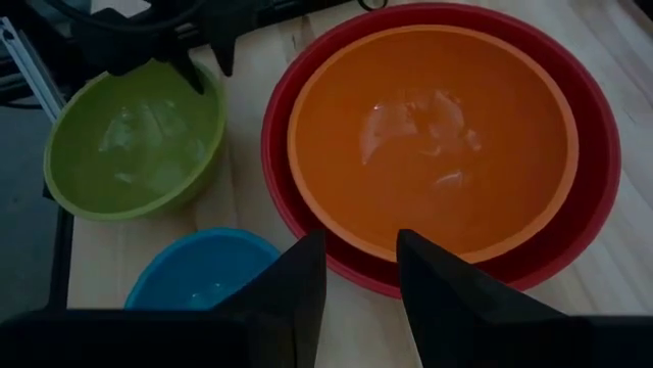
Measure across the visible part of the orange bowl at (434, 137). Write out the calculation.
Physical span ≈ 21.0 cm
Edges: (288, 141), (577, 145)
Span in the image = √((577 - 288)² + (145 - 141)²) = 289 px
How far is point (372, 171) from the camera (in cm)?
31.9
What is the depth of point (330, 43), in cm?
29.6
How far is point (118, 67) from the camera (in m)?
0.267
